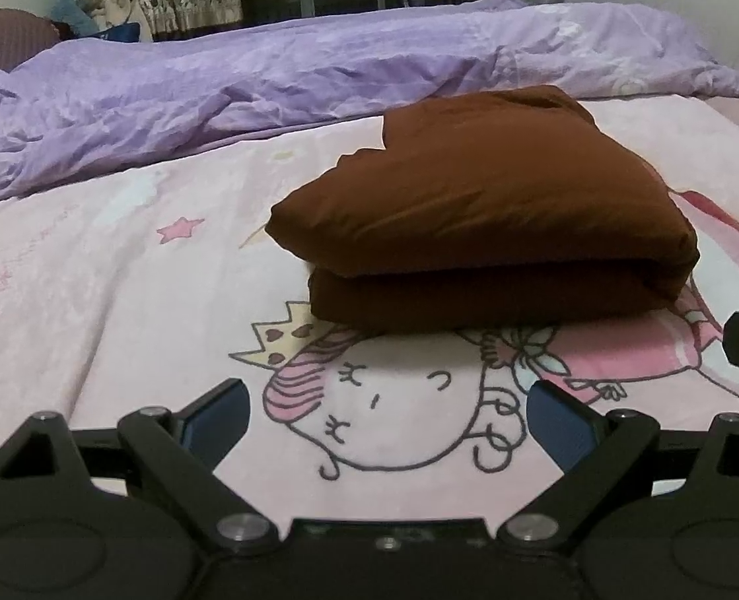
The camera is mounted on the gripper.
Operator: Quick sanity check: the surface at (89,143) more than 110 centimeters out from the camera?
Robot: No
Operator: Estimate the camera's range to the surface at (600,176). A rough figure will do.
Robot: 27 centimeters
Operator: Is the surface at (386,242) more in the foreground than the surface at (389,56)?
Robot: Yes
